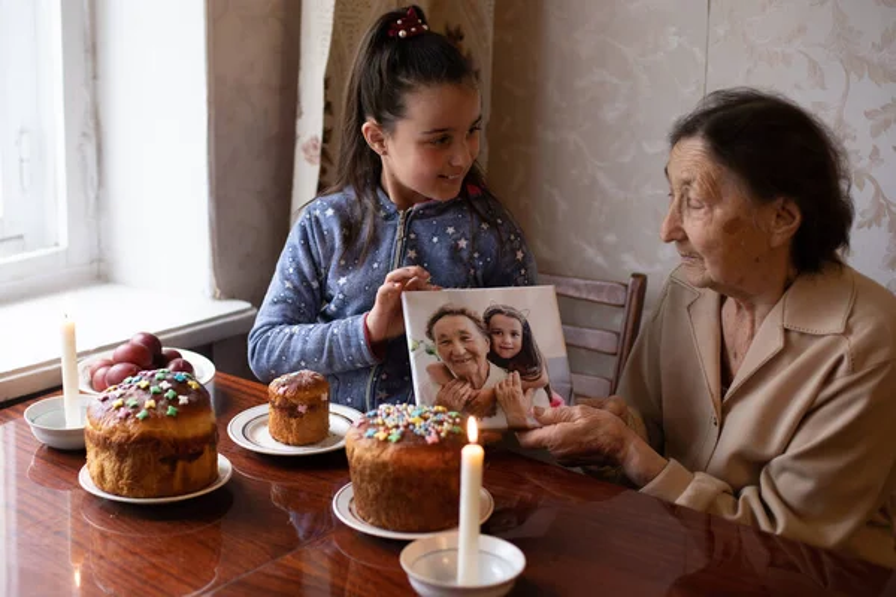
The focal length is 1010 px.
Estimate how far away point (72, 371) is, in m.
1.62
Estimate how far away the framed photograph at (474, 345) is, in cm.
169.5
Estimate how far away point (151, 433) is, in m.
1.43
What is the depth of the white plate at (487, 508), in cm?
139.1
